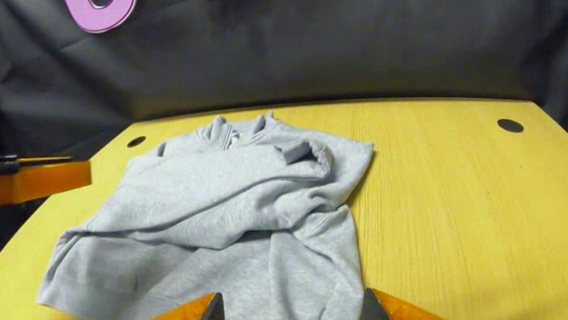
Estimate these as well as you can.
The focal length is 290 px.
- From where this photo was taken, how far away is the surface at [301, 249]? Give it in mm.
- 272 millimetres
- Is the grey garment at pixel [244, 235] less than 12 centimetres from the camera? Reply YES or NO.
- NO
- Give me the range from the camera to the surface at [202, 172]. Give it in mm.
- 413 millimetres
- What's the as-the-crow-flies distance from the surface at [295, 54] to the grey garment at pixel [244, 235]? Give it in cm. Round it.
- 44 centimetres
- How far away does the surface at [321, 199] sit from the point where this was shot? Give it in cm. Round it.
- 28 centimetres
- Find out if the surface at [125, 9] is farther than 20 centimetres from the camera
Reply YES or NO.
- YES
